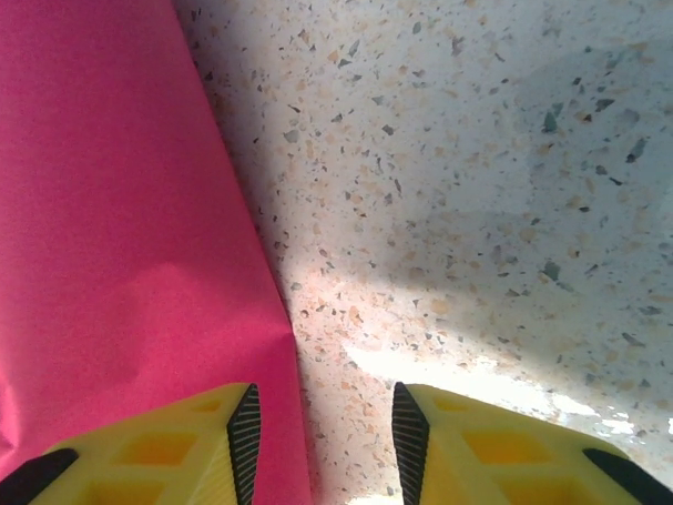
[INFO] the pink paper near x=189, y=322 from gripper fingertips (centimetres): 4.8
